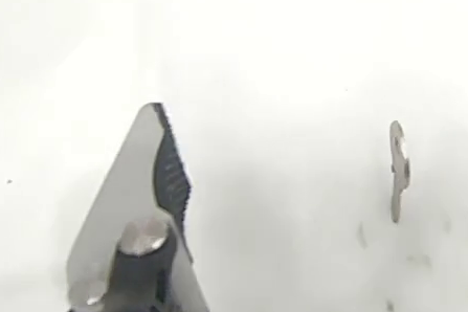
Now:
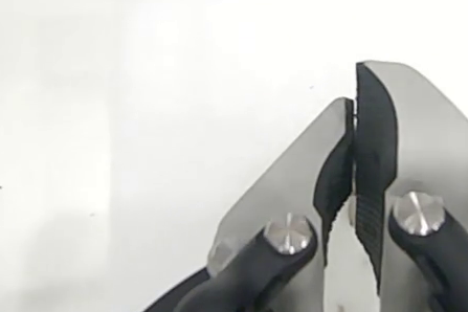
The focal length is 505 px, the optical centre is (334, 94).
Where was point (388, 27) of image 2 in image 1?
out of view
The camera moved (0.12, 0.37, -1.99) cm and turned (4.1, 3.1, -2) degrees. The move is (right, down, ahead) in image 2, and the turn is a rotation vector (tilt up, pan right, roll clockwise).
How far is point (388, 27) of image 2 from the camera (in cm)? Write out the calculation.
Same point in image 1: out of view, so can't triangulate
Depth by eye ≈ 19.9 cm
